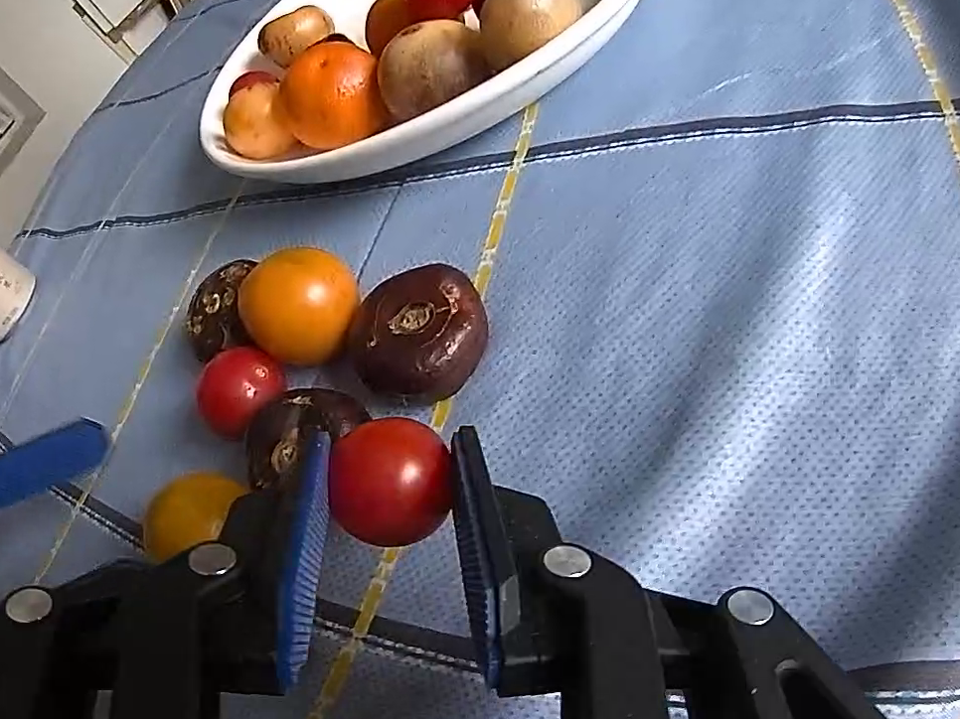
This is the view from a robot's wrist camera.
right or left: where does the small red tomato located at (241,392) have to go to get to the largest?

right

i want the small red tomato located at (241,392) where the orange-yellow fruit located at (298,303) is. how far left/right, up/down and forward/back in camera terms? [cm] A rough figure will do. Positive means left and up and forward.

[-2, +3, +0]

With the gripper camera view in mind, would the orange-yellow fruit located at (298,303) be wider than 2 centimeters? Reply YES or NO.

YES.

